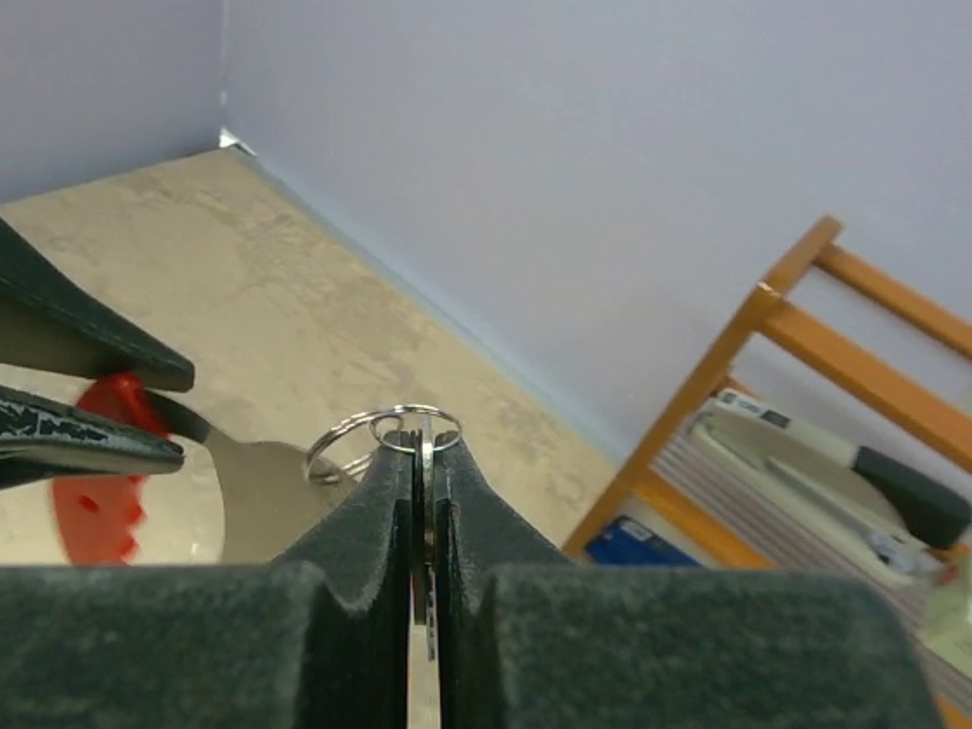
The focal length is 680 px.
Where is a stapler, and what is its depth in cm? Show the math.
Position in the image: (865, 503)
Edge pixels: (798, 522), (850, 444)
Apparent size = sqrt((850 - 798)^2 + (522 - 444)^2) = 94 px
Real size ≈ 5.6 cm
Depth = focal length * real size / apparent size = 680 * 5.6 / 94 = 40.5 cm
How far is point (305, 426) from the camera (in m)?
0.56
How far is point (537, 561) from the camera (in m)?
0.08
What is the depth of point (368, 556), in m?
0.08
